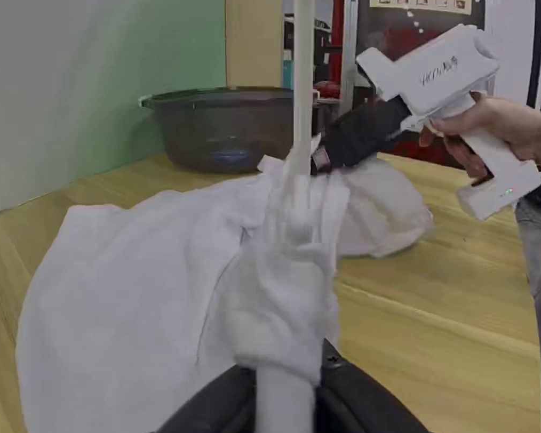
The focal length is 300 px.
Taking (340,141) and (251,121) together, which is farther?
(251,121)

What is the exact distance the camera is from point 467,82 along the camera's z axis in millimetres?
220

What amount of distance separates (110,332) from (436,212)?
1.500 feet

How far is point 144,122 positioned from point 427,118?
645 mm

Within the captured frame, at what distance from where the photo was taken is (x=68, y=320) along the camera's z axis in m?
0.223

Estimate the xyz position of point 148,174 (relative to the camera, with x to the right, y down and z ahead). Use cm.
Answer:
(-26.1, -8.9, 60.9)

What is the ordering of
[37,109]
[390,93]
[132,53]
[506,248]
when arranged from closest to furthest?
1. [390,93]
2. [506,248]
3. [37,109]
4. [132,53]

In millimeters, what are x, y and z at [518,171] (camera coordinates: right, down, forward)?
(238, -42, 225)

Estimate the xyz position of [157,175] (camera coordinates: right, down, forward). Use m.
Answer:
(-0.235, -0.085, 0.602)

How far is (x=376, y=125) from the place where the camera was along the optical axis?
0.858 ft

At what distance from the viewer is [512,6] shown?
85.8 centimetres

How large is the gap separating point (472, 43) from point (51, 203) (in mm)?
672

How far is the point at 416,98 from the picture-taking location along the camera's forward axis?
242 millimetres

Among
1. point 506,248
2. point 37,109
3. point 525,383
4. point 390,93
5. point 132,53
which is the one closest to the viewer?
point 525,383

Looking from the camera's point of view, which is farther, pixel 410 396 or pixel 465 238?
pixel 465 238

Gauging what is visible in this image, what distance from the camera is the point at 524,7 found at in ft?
2.721

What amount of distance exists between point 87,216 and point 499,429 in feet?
1.664

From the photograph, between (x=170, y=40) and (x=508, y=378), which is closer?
(x=508, y=378)

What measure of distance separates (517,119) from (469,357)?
0.723 feet

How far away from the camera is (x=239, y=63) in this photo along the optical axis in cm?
89.8

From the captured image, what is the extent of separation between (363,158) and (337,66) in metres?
1.369

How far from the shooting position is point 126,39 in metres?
0.572

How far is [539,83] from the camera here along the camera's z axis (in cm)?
40.4
